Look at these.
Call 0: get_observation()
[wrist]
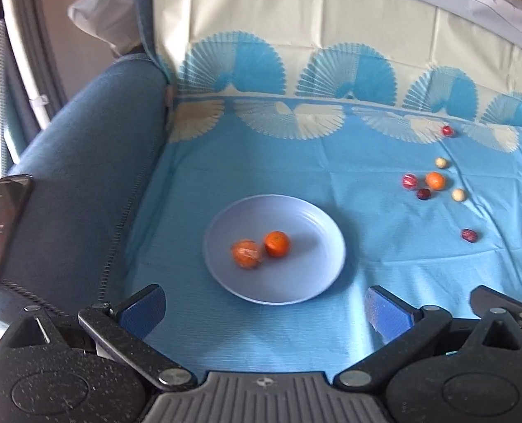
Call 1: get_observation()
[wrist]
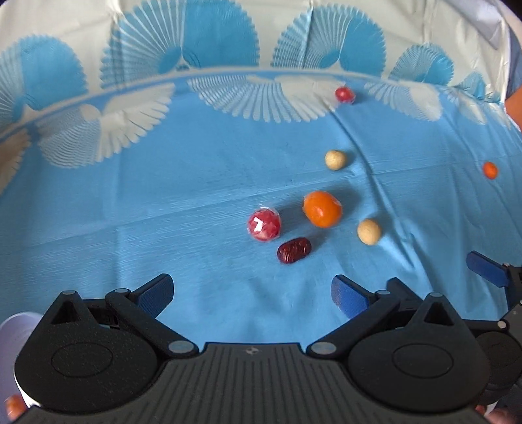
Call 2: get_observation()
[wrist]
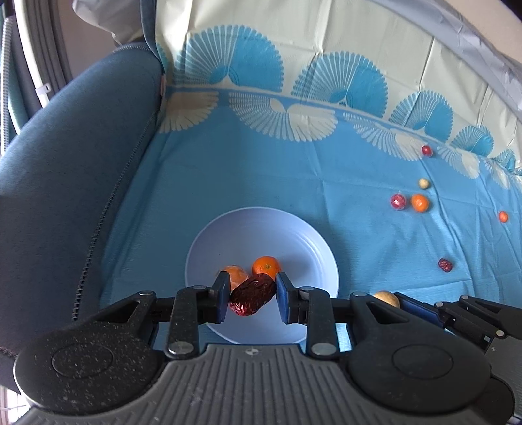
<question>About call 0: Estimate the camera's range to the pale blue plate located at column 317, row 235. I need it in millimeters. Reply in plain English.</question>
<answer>Roughly 449 millimeters.</answer>
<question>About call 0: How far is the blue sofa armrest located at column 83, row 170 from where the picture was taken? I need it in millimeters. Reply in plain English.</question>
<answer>Its depth is about 361 millimeters.</answer>
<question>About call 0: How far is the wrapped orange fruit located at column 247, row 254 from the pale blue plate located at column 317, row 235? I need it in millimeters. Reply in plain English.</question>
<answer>approx 117 millimeters</answer>
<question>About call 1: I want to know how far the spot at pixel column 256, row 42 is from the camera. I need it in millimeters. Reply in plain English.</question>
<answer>Roughly 330 millimeters.</answer>
